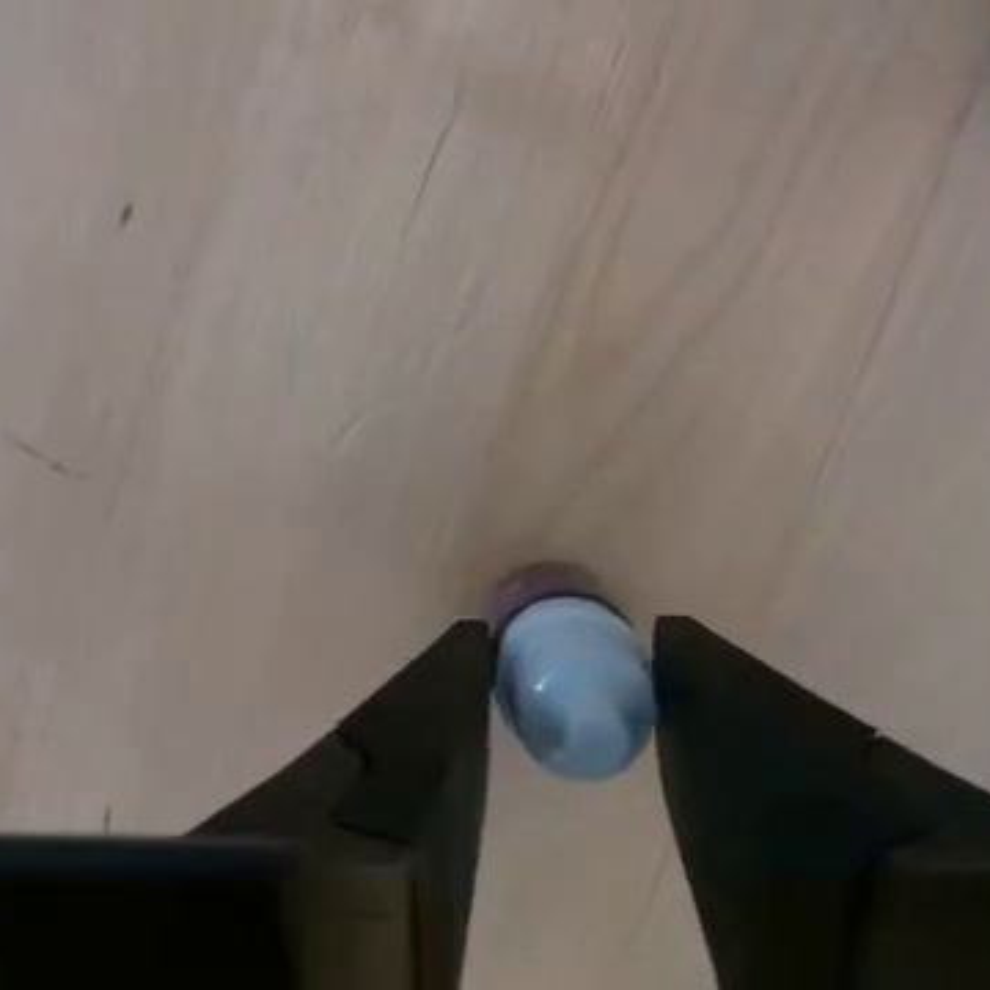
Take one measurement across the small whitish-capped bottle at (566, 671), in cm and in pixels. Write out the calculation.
Actual span ≈ 1.6 cm
Edge pixels: (497, 686), (645, 656)
Span in pixels = √((645 − 497)² + (686 − 656)²) = 151 px
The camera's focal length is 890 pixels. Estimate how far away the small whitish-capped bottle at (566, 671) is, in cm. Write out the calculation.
Distance from the camera = focal length × actual span ÷ span in pixels = 890 × 1.6 ÷ 151 = 9.4 cm
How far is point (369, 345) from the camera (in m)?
0.125
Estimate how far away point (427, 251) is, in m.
0.124
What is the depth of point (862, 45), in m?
0.124
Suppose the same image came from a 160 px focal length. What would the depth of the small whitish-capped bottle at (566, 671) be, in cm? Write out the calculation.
Distance from the camera = focal length × actual span ÷ span in pixels = 160 × 1.6 ÷ 151 = 1.7 cm
